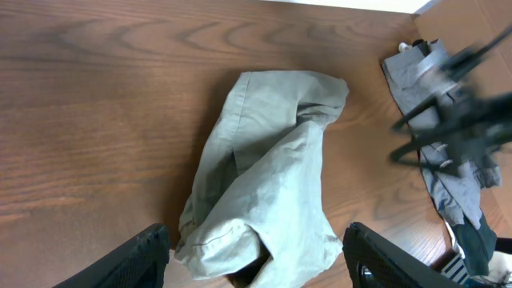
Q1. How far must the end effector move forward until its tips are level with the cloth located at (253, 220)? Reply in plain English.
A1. About 16 centimeters.

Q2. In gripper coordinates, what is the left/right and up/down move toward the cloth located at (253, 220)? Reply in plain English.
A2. Move the gripper 1 centimeter left and 14 centimeters down.

